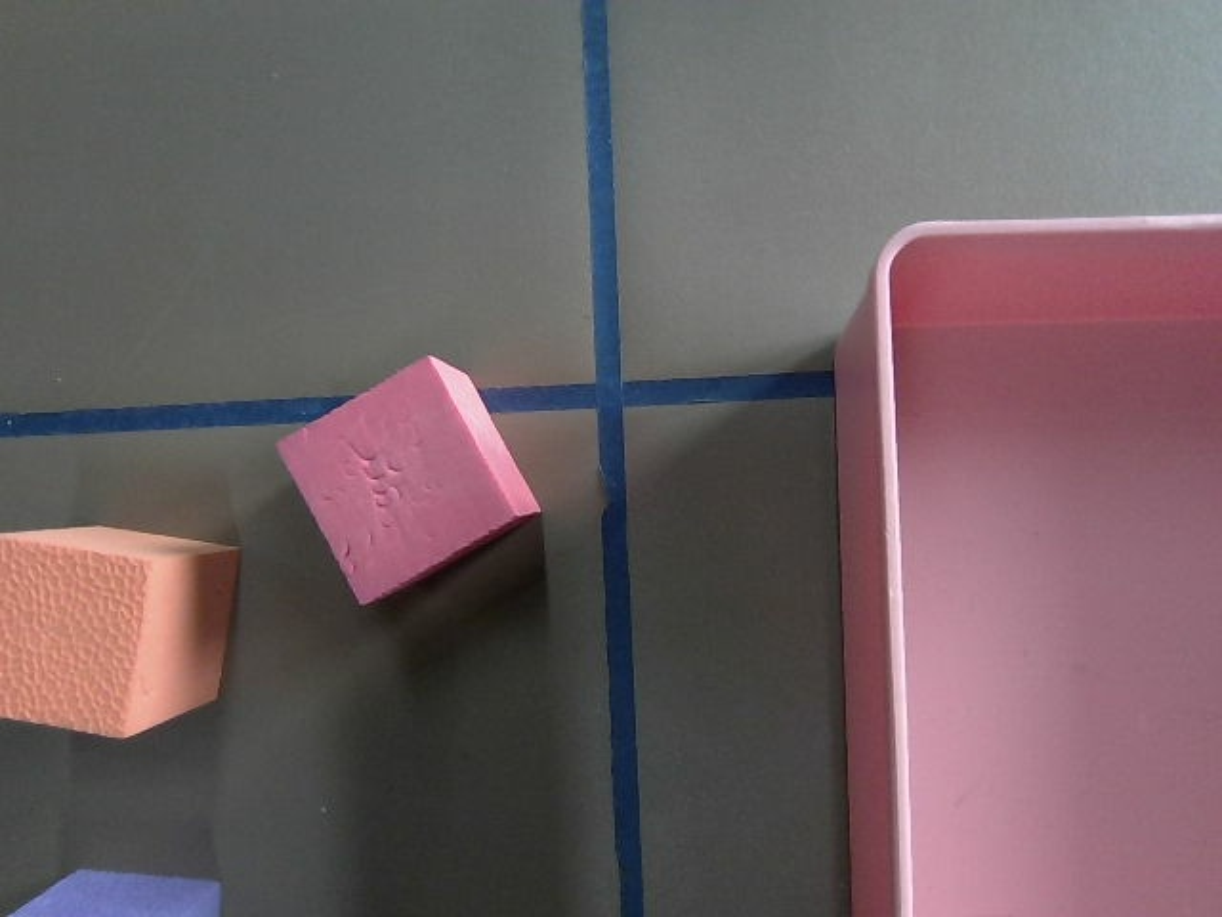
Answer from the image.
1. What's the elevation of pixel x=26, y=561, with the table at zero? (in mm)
Measured up from the table, pixel x=26, y=561 is at 61 millimetres.
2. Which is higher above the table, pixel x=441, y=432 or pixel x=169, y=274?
The one that's higher is pixel x=441, y=432.
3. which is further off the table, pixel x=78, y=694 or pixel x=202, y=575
Of pixel x=78, y=694 and pixel x=202, y=575, pixel x=78, y=694 is higher.
